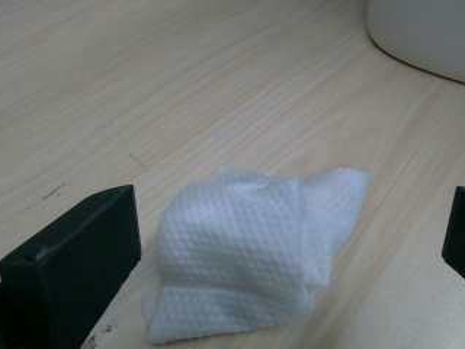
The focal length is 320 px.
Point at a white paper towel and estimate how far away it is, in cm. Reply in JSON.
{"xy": [255, 229], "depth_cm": 12.3}
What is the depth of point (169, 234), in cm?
13.0
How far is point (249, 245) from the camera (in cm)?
12.1
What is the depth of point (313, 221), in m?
0.14
